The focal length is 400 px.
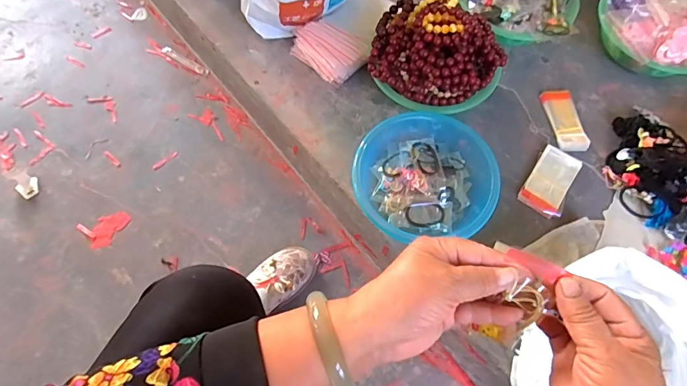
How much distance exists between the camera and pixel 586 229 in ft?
2.146

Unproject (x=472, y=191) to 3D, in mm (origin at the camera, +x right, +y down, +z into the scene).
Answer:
(218, -4, 670)

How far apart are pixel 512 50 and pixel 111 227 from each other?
92.3 centimetres

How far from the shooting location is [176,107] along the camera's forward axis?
0.986 meters

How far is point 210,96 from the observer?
99.8 cm

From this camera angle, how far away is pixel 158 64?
1040 mm

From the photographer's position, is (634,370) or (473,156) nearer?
(634,370)

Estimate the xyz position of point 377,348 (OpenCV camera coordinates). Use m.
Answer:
(0.023, 0.104, 0.271)

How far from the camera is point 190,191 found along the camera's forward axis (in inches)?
35.43

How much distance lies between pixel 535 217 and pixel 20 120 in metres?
1.155

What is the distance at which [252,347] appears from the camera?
10.47 inches

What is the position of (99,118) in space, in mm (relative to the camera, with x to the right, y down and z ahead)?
(-582, -178, 968)

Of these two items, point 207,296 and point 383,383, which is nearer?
point 207,296

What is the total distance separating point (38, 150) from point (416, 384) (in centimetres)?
96.8

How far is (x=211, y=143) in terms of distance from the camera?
950 mm

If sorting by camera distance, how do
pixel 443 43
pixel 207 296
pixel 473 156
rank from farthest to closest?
pixel 473 156 > pixel 443 43 > pixel 207 296

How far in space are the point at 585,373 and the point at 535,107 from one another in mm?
613

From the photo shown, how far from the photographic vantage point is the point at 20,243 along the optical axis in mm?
856

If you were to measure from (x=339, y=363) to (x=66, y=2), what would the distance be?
4.271ft

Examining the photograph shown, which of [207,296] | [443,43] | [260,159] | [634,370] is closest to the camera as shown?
[634,370]

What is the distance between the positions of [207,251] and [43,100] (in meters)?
0.580

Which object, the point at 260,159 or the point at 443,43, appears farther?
the point at 260,159

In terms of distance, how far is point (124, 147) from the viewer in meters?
0.936
